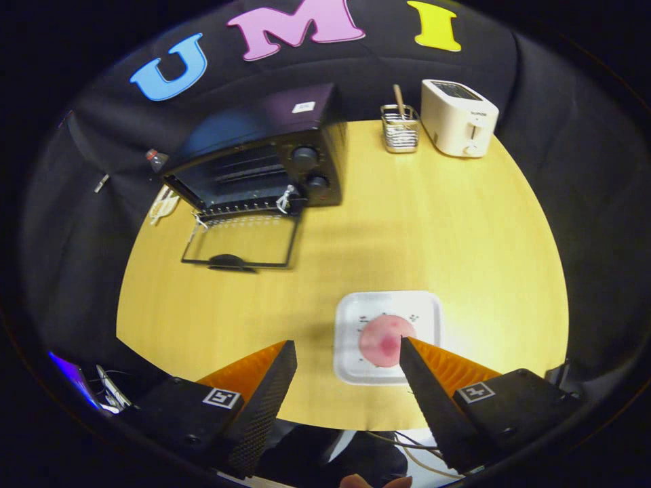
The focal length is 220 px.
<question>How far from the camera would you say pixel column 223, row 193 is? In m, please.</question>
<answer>Roughly 0.487 meters from the viewpoint.</answer>
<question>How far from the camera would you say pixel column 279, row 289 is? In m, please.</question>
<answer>Roughly 0.369 meters from the viewpoint.</answer>
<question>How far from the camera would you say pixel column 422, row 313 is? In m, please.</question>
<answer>Roughly 0.286 meters from the viewpoint.</answer>
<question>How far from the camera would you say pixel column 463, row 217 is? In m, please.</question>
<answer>Roughly 0.334 meters from the viewpoint.</answer>
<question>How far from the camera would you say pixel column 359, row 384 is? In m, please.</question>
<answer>Roughly 0.255 meters from the viewpoint.</answer>
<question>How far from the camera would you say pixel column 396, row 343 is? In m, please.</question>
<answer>Roughly 0.270 meters from the viewpoint.</answer>
